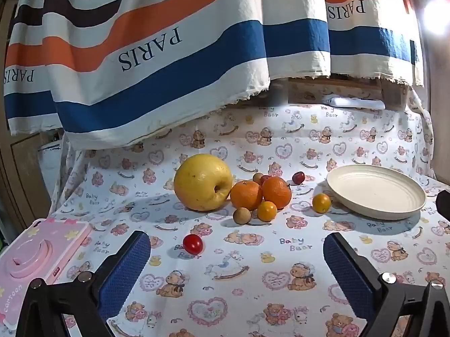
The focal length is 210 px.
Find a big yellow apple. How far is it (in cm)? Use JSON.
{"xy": [203, 182], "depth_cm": 27.8}
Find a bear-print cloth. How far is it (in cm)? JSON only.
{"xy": [243, 285], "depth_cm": 18.2}
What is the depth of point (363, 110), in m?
0.379
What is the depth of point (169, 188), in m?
0.404
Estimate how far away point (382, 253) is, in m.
0.185
